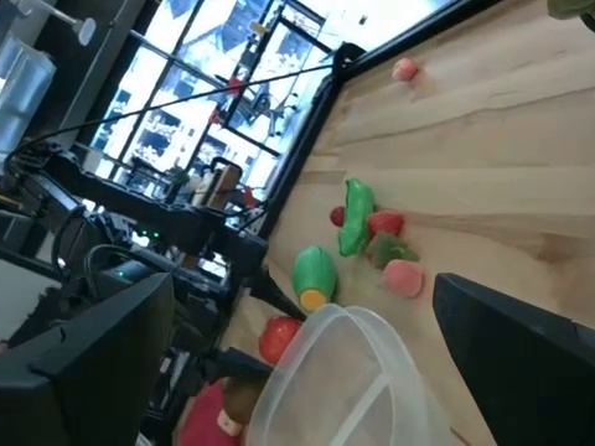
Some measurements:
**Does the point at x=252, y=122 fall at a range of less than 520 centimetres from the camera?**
yes

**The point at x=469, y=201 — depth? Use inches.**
about 12.8 inches

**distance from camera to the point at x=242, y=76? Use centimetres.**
about 414.7 centimetres

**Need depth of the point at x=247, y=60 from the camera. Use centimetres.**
about 413.9 centimetres

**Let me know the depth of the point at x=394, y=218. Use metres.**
about 0.384 metres

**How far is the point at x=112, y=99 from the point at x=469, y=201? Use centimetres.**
about 431.2 centimetres

